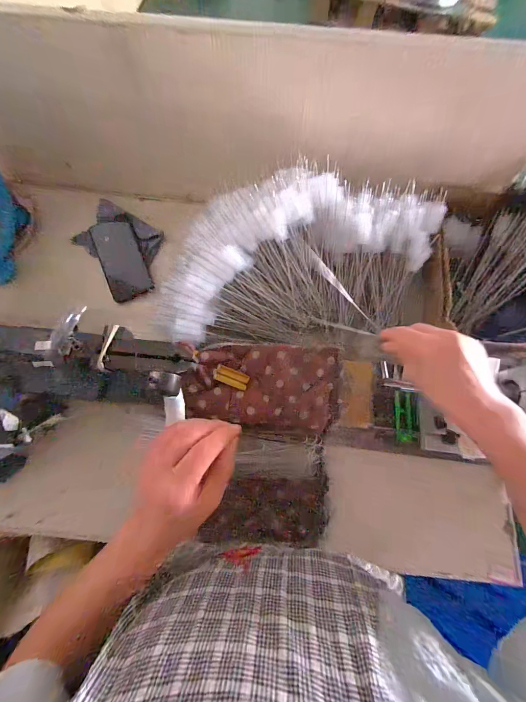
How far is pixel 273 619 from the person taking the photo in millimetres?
232

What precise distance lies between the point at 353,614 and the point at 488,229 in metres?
0.58

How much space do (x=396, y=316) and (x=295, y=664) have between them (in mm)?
457

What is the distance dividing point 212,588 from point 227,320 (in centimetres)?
33.0

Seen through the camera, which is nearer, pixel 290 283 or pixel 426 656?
pixel 426 656

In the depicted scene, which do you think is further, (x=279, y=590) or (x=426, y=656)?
(x=279, y=590)

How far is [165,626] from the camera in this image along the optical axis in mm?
234

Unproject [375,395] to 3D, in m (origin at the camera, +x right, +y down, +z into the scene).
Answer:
(0.176, 0.070, 0.472)

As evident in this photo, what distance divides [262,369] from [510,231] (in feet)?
1.52

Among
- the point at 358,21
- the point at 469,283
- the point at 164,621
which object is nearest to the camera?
the point at 164,621

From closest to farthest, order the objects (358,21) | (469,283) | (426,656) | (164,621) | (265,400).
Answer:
(426,656) → (164,621) → (265,400) → (469,283) → (358,21)

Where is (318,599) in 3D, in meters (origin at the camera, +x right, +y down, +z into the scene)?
(0.046, 0.206, 0.250)

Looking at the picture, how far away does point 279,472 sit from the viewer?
0.44 meters

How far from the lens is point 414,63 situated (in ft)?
1.50

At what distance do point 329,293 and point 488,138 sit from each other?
36.1cm

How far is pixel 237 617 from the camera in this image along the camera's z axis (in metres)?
0.24

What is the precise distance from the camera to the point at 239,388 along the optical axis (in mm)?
445

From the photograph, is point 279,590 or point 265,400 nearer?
point 279,590

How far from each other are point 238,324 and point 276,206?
181 mm

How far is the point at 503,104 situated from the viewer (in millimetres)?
454

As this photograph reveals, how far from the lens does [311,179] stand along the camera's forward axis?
412 mm

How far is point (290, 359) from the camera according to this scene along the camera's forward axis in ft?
1.48

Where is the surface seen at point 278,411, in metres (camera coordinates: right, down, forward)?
(0.023, 0.089, 0.447)
